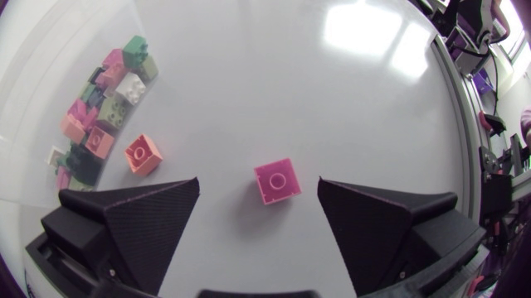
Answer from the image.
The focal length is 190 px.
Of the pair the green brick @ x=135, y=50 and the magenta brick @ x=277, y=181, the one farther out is the green brick.
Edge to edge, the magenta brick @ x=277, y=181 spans 3.2 cm.
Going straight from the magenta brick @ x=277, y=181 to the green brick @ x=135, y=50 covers 21.7 cm.
